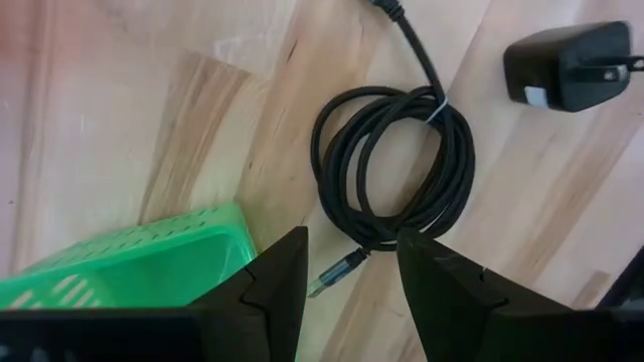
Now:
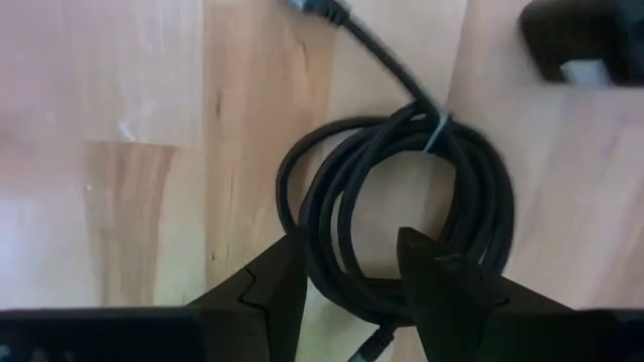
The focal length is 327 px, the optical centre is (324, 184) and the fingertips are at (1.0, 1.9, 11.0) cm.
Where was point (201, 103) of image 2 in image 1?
[280, 46]
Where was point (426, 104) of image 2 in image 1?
[435, 88]
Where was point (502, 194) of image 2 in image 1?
[467, 170]
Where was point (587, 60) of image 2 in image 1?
[537, 89]
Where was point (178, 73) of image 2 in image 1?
[271, 20]
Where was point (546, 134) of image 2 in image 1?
[504, 134]
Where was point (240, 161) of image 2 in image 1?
[294, 98]
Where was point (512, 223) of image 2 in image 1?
[469, 191]
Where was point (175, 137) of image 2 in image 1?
[253, 66]
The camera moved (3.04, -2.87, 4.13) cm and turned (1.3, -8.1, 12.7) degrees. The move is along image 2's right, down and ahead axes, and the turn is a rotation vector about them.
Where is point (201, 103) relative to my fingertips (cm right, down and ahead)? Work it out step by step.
Match in image 1: (280, 46)
Lens distortion: small
With the camera's turn undone = (280, 46) rotated by (-1.3, 8.1, -12.7) degrees = (299, 64)
Shift in x = 299 - 201 = 98 px
Pixels from centre = 299 - 324 = -25 px
Depth = (focal length · move right - pixels from centre · move ahead) / shift = (327 · 3.04 - (-25) · 4.13) / 98 = (994.08 - (-103.25)) / 98 = 1097.33 / 98 = 11.2 cm
Right of the camera = (x - centre x) · depth / focal length = (201 - 324) · 11.2 / 327 = -4.2 cm
Down from the camera = (y - centre y) · depth / focal length = (103 - 184) · 11.2 / 327 = -2.8 cm
Offset = (right, down, depth) - fingertips = (-4.2, -2.8, 11.2) - (1.0, 1.9, 11.0) = (-5.2, -4.7, 0.2) cm
Between the fingers? no
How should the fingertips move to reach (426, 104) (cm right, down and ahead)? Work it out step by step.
Match in image 1: (435, 88)
Lens distortion: small
With the camera's turn undone = (435, 88) rotated by (-1.3, 8.1, -12.7) degrees = (463, 63)
Shift in y = 63 - 104 = -41 px
Pixels from centre = 63 - 184 = -121 px
Depth = (focal length · move down - pixels from centre · move ahead) / shift = (327 · (-2.87) - (-121) · 4.13) / (-41) = (-938.49 - (-499.73)) / (-41) = -438.76 / (-41) = 10.7 cm
Right of the camera = (x - centre x) · depth / focal length = (426 - 324) · 10.7 / 327 = 3.3 cm
Down from the camera = (y - centre y) · depth / focal length = (104 - 184) · 10.7 / 327 = -2.6 cm
Offset = (right, down, depth) - fingertips = (3.3, -2.6, 10.7) - (1.0, 1.9, 11.0) = (2.3, -4.5, -0.3) cm
Between the fingers? no
